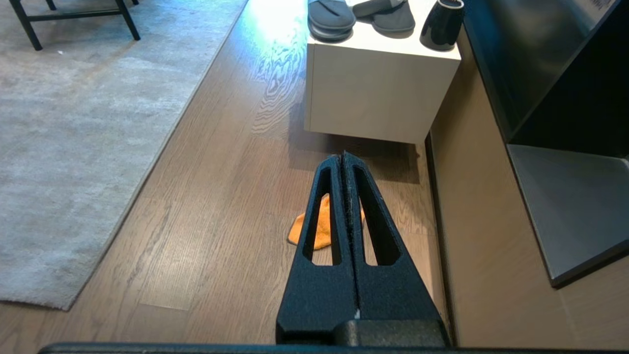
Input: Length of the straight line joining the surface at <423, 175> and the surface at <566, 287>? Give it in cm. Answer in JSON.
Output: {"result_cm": 65.0}
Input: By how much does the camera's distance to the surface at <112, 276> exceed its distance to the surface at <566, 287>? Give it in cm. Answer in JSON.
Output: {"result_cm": 36.6}
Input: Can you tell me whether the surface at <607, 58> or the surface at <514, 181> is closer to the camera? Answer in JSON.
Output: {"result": "surface at <607, 58>"}
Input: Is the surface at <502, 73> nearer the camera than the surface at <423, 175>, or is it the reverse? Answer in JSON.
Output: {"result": "surface at <502, 73>"}
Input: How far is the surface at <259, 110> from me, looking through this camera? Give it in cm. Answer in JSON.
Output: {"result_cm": 120.7}
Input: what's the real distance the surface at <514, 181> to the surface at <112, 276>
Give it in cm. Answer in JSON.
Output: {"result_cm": 94.9}
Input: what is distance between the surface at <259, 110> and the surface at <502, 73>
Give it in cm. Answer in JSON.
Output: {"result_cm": 81.6}
